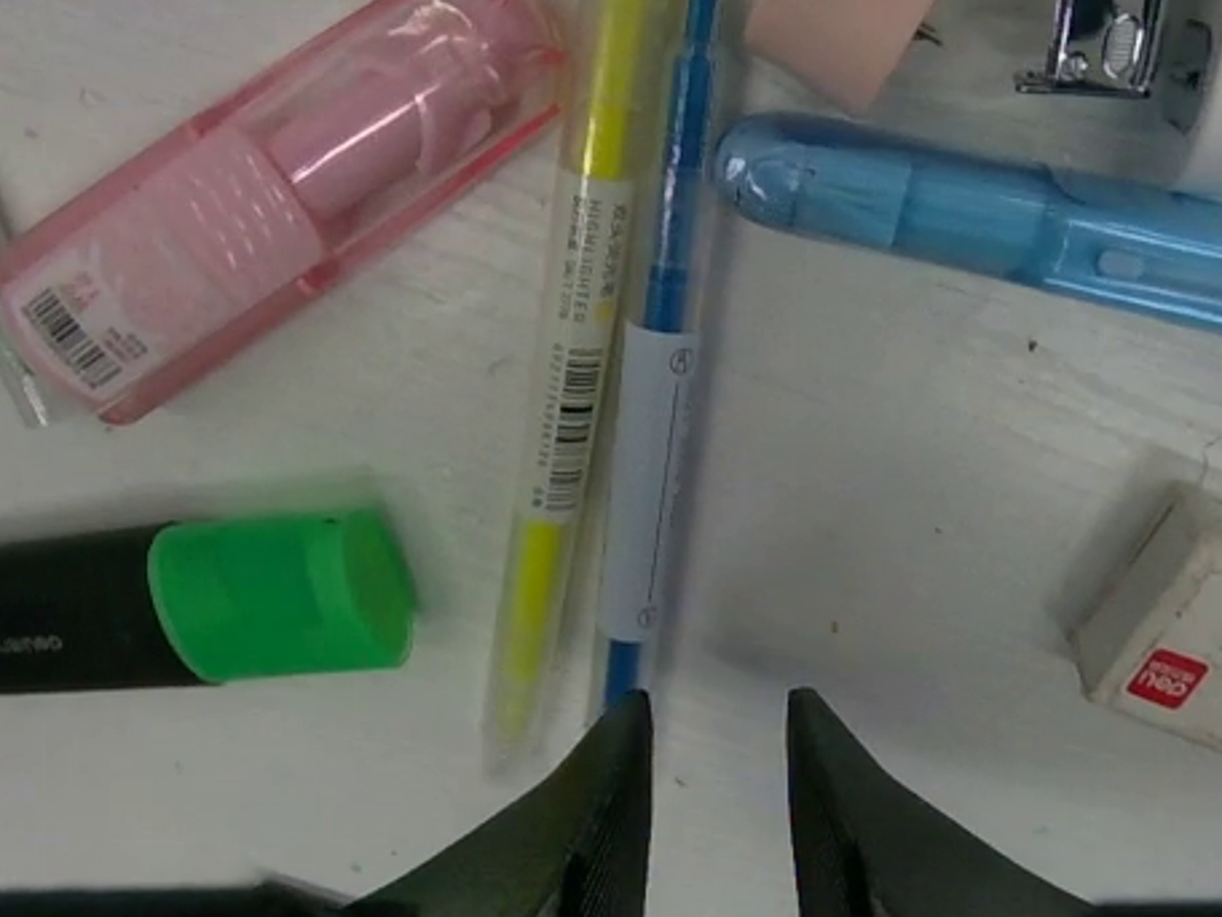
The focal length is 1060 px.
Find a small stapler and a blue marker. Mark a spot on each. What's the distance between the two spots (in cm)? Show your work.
Small stapler: at (1164, 9), depth ≈ 10.1 cm
Blue marker: at (1100, 239), depth ≈ 11.1 cm
Difference across the image ≈ 1.9 cm
Depth difference = 11.1 - 10.1 = 1.0 cm
Total distance = √(difference across the image² + depth difference²) = √(1.9² + 1.0²) = 2.1 cm
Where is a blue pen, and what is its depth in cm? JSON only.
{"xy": [668, 304], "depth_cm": 13.5}
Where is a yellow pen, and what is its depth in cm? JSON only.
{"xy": [577, 304], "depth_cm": 13.7}
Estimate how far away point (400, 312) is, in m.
0.145
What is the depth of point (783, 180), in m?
0.117
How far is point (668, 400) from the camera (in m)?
0.143
